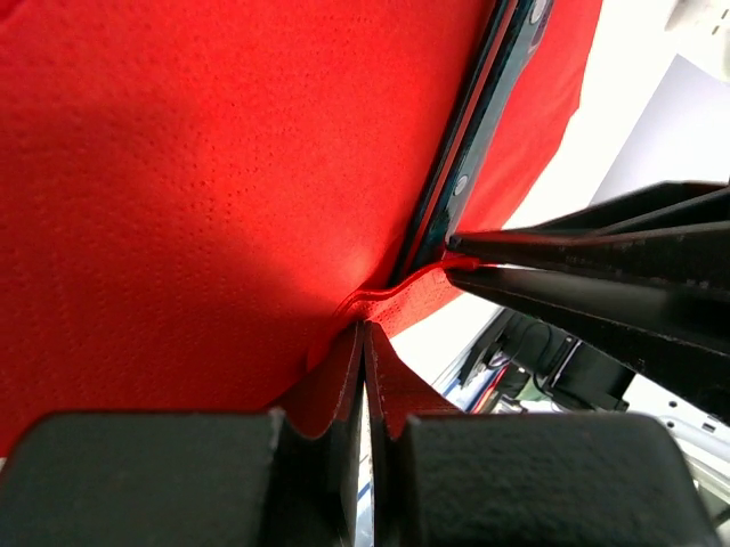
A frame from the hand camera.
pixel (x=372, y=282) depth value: 6 inches
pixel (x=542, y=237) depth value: 5 inches
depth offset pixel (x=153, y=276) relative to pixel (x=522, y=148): -5 inches
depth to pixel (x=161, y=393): 3 inches
